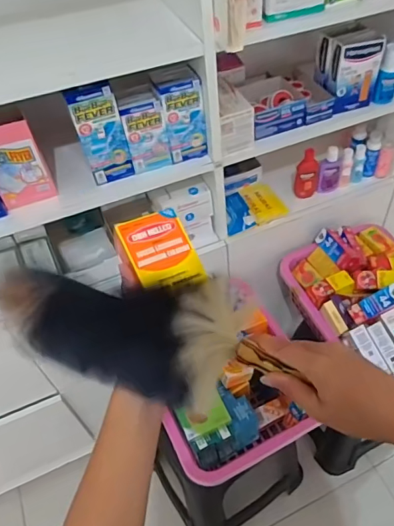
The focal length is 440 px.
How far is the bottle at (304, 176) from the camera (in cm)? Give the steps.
Endpoints: (310, 147), (303, 199)
Physical size: about 12.4 cm
Size in pixels = sqrt((310 - 303)^2 + (199 - 147)^2) = 52 px
Distance = focal length * physical size / size in pixels = 440 * 12.4 / 52 = 104.9 cm
